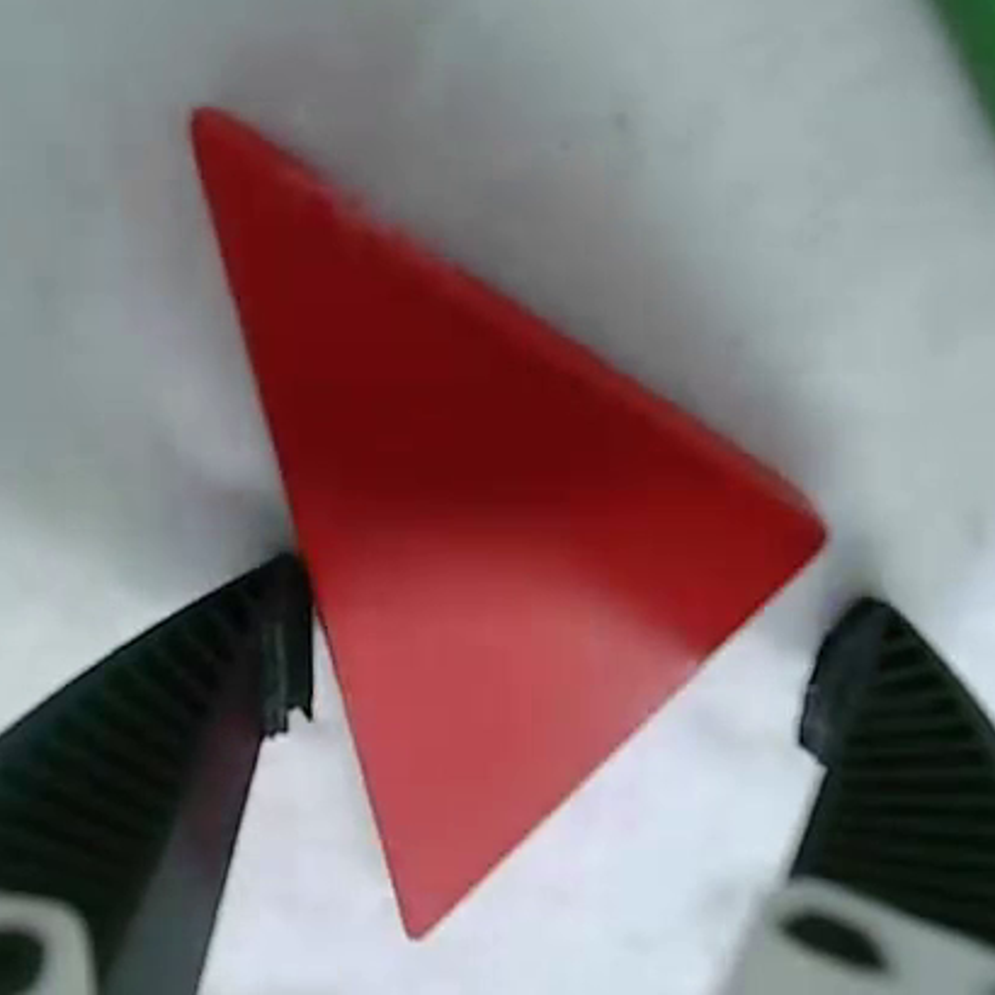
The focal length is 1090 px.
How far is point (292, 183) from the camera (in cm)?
9.7
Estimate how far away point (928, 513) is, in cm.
11.4
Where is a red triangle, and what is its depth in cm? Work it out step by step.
Pixel: (484, 486)
Edges: (296, 527), (694, 418)
Apparent span = √((694 − 296)² + (527 − 418)²) = 413 px
Real span ≈ 4.1 cm
Distance = focal length × real span ÷ apparent span = 1090 × 4.1 ÷ 413 = 10.8 cm
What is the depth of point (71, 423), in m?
0.113
